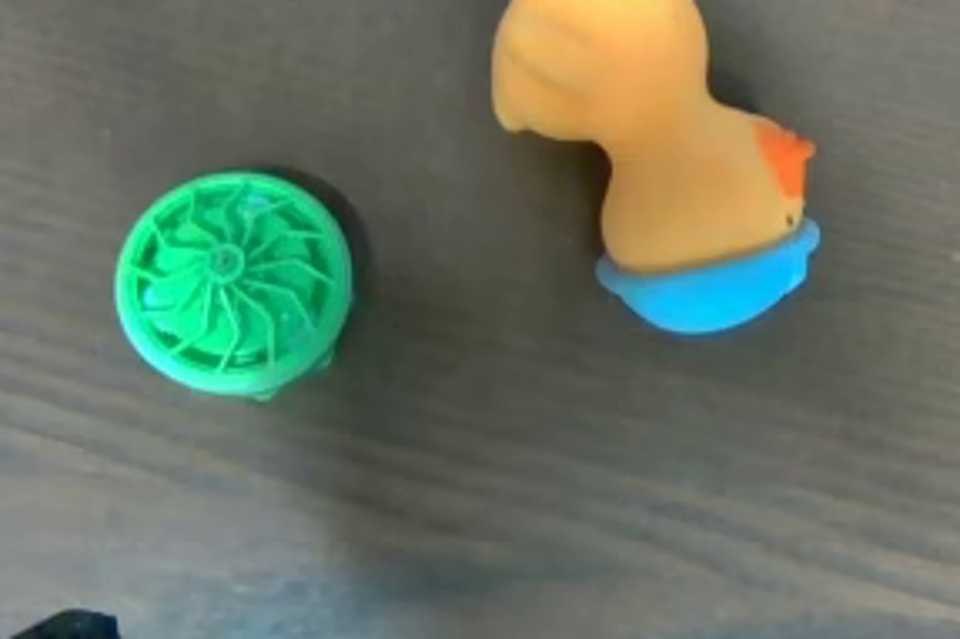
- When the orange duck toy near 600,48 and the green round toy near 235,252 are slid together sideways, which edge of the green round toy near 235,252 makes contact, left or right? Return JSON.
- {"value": "right"}
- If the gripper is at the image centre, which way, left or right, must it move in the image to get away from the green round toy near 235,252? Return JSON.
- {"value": "right"}
